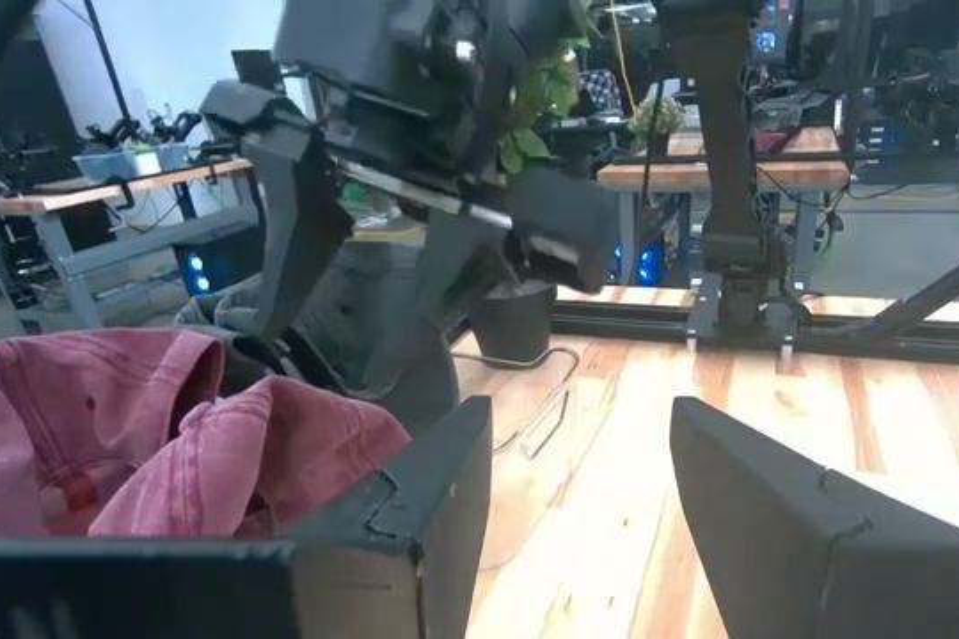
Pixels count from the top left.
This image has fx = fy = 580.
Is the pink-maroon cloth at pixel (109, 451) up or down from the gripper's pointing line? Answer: down
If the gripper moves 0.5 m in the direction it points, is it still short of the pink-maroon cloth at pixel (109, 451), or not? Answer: No.
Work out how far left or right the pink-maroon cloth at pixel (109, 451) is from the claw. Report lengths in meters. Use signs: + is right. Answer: -0.284
